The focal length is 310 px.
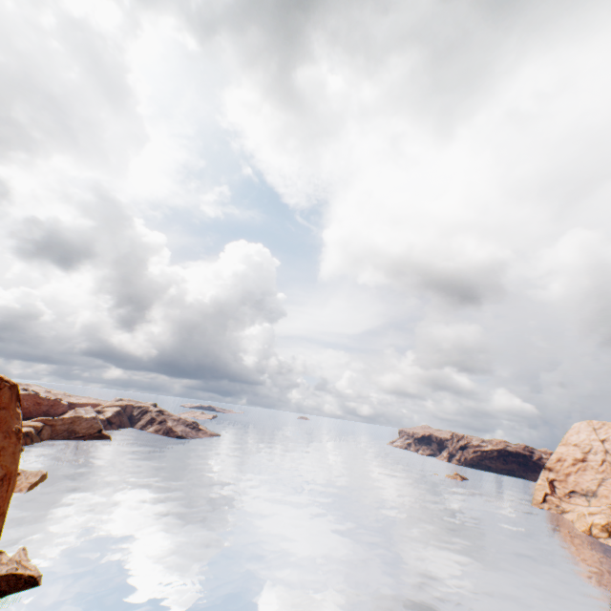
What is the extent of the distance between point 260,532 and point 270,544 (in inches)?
171

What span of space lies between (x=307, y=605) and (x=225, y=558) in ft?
43.2

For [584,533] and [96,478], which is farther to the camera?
[584,533]

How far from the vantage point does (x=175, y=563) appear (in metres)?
38.1

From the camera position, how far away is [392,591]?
3856 cm

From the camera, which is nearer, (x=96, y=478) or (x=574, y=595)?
(x=574, y=595)

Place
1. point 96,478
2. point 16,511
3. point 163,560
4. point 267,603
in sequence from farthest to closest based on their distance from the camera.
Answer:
1. point 96,478
2. point 16,511
3. point 163,560
4. point 267,603

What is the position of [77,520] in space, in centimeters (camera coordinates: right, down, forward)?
(-3391, 3206, 4550)

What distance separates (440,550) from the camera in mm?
52562

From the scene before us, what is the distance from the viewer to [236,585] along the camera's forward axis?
35.4 metres

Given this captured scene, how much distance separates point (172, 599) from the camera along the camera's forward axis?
3181cm

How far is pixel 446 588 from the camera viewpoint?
40.9 metres

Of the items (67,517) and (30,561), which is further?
(67,517)

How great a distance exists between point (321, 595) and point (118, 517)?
3361 cm

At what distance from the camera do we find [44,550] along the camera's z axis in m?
37.1

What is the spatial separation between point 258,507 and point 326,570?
76.6 ft

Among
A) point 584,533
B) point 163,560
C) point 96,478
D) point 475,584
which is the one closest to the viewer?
point 163,560

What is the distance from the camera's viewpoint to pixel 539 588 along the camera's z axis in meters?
44.3

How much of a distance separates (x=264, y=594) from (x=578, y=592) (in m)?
46.6

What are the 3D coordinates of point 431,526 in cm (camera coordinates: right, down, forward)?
(2608, 4592, 6347)

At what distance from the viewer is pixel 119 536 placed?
140ft

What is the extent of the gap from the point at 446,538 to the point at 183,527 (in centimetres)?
4788

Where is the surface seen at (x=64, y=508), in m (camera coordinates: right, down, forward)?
(-38.59, 32.48, 48.91)
